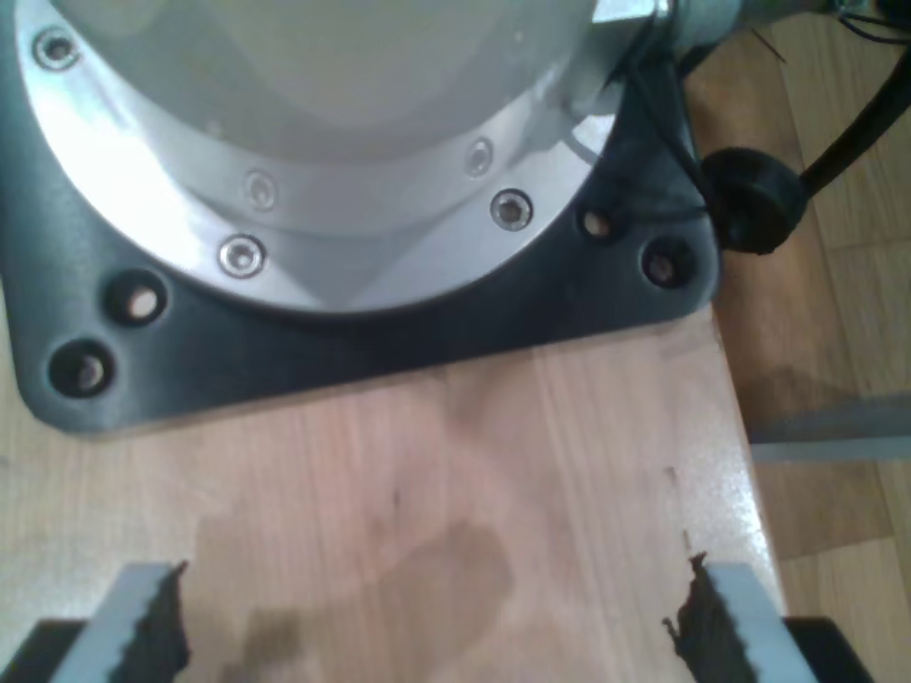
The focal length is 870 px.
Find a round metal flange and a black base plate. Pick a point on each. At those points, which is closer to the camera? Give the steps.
Round metal flange: pixel (390, 234), depth ≈ 13.4 cm
Black base plate: pixel (214, 352), depth ≈ 17.6 cm
Comparison: 13.4 < 17.6
Closer to the camera: round metal flange
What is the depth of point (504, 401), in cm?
18.7
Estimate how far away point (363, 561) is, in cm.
18.0
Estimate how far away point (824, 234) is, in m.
1.057
